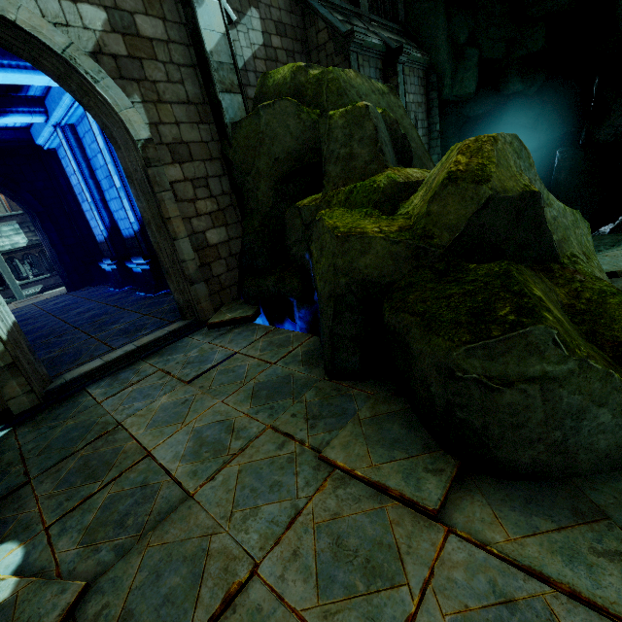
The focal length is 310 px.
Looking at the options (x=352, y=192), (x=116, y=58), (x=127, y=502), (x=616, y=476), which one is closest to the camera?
(x=616, y=476)

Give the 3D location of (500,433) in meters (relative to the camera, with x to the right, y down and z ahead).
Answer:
(1.31, 0.85, 2.16)

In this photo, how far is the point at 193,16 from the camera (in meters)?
5.64

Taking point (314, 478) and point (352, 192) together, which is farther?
point (352, 192)

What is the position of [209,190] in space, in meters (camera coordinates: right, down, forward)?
(-2.13, -2.52, 6.52)

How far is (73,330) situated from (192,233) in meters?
4.36

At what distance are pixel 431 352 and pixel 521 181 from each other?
2.08 metres

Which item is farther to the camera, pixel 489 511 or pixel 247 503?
pixel 247 503

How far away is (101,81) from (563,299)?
699 centimetres

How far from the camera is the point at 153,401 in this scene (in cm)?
427

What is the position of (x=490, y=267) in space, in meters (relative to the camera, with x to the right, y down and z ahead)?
(1.56, -0.38, 2.71)

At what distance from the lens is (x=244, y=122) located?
6.25 meters

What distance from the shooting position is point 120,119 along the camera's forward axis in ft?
16.9

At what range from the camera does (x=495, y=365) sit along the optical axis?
2113mm

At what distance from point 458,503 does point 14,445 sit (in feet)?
17.0

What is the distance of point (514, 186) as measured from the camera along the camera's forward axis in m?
2.98

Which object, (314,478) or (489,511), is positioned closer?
(489,511)

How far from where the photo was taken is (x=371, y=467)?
2514 mm

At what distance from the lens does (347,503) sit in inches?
92.7

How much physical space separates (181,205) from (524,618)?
22.5 feet

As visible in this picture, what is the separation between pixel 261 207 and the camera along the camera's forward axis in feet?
19.9

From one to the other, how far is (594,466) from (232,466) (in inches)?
111

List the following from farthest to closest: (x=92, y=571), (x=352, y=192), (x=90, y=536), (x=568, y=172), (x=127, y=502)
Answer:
(x=568, y=172)
(x=352, y=192)
(x=127, y=502)
(x=90, y=536)
(x=92, y=571)
